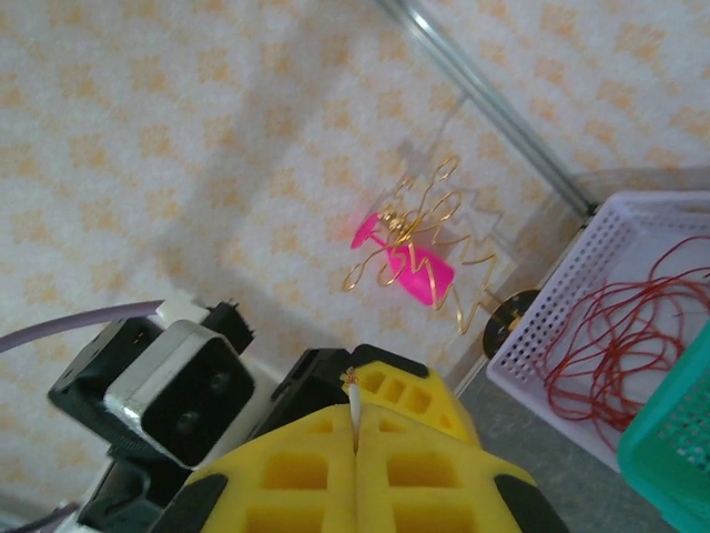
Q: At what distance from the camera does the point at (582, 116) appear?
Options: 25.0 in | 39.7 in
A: 25.0 in
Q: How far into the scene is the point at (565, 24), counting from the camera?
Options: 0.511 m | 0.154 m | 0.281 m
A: 0.511 m
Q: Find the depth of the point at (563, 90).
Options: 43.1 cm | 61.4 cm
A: 61.4 cm
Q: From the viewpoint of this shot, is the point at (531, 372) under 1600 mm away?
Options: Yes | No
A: Yes
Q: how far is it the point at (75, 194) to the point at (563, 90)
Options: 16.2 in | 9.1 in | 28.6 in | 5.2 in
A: 28.6 in
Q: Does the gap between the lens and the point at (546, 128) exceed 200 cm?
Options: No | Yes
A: No
